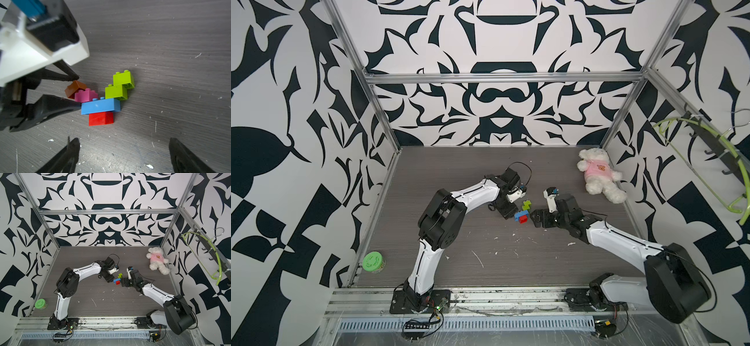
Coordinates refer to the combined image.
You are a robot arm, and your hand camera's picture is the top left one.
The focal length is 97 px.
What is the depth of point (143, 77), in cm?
18.7
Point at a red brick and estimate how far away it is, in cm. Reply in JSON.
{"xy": [100, 119], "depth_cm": 16.2}
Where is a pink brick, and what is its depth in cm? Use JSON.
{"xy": [86, 95], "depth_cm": 17.8}
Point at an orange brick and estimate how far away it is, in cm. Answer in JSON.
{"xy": [74, 88], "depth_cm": 18.6}
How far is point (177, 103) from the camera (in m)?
0.16
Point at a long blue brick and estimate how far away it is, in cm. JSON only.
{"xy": [100, 106], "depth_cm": 16.3}
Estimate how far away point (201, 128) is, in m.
0.14
